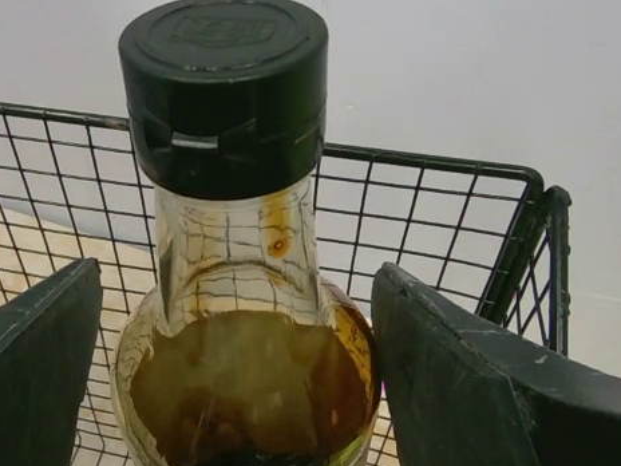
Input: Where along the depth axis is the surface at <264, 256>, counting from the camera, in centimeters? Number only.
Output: 9.5
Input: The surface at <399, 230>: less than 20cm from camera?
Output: no
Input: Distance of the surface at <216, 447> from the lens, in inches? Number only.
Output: 4.4
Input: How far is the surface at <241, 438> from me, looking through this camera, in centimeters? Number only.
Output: 11.1
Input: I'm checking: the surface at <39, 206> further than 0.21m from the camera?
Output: yes
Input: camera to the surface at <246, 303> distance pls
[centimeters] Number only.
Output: 10.1
